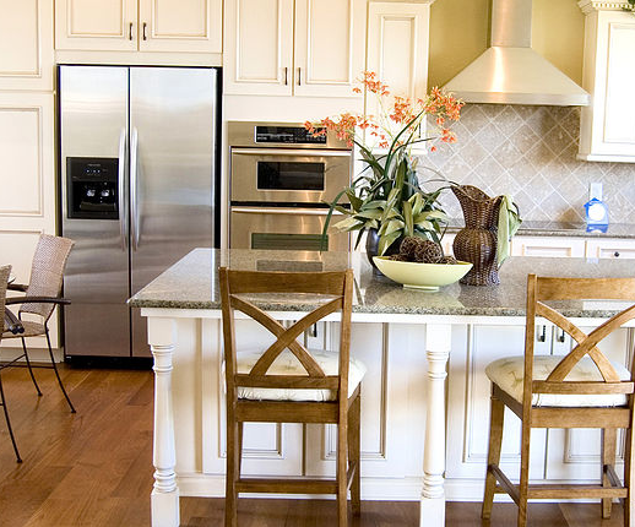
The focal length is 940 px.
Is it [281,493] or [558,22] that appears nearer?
[281,493]

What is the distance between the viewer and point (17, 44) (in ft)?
18.1

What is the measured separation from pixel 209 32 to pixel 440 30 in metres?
1.46

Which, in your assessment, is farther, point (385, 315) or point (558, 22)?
point (558, 22)

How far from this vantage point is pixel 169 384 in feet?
10.8

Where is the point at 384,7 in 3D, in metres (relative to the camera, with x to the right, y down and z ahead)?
(0.39, -1.48, 5.46)

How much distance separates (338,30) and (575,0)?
5.27 ft

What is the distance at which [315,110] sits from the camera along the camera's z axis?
538cm

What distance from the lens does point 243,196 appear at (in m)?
5.42

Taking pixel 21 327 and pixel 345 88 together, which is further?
pixel 345 88

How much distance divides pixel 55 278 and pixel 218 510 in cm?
177

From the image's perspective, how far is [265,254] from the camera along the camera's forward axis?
407 cm

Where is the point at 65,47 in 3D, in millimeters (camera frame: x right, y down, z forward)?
(-1416, -1223, 5478)

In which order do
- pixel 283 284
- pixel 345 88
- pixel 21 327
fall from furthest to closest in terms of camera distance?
pixel 345 88, pixel 21 327, pixel 283 284

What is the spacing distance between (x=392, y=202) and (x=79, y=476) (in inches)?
67.1

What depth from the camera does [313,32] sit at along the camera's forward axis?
17.5 feet

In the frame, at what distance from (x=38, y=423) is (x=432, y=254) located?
90.8 inches

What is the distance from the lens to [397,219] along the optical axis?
11.0 ft

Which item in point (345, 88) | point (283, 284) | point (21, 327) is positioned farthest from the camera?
point (345, 88)

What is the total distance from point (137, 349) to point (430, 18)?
8.83 feet

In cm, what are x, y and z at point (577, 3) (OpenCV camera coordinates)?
(163, -163, 579)

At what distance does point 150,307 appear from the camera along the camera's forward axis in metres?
3.11

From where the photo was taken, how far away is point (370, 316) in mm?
3071
